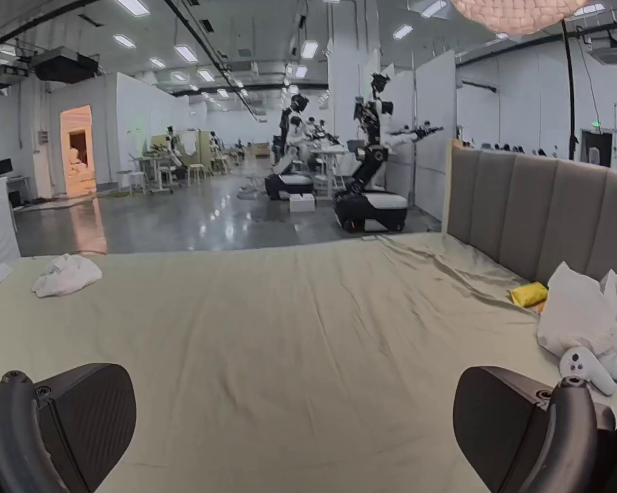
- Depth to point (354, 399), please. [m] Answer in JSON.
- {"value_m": 0.391}
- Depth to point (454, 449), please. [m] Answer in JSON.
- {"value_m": 0.288}
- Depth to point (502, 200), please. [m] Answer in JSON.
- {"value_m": 0.747}
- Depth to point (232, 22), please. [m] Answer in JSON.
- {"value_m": 5.408}
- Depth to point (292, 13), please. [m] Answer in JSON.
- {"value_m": 5.252}
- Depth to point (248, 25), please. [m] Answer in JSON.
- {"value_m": 5.558}
